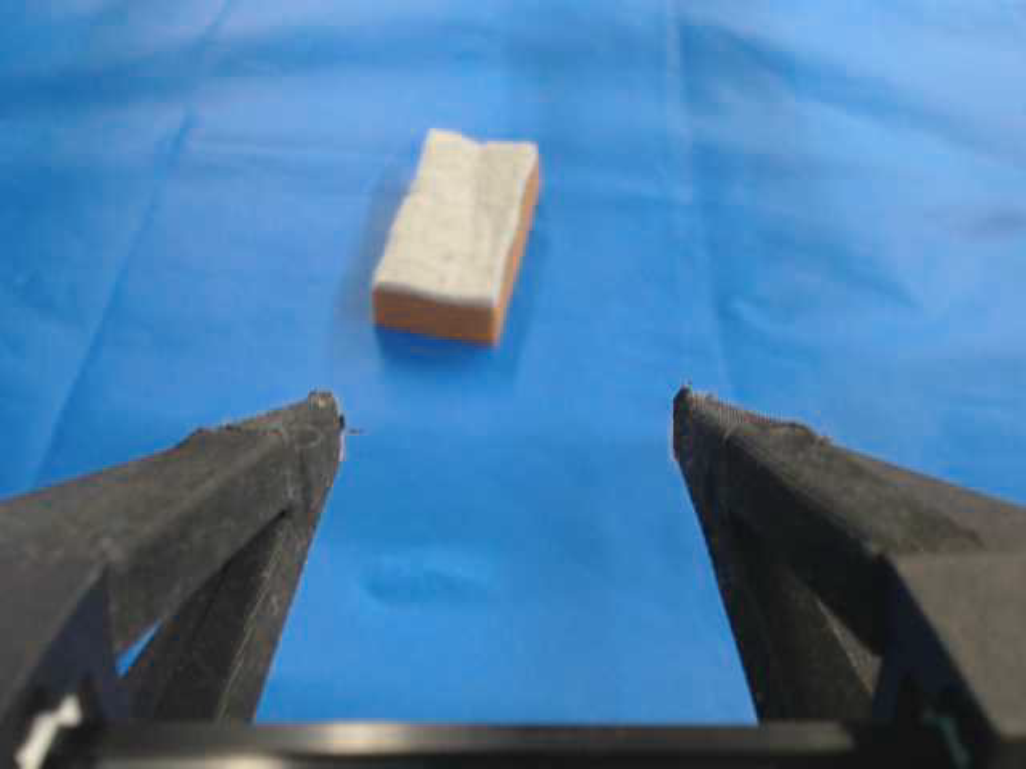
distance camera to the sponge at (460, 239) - 18 inches
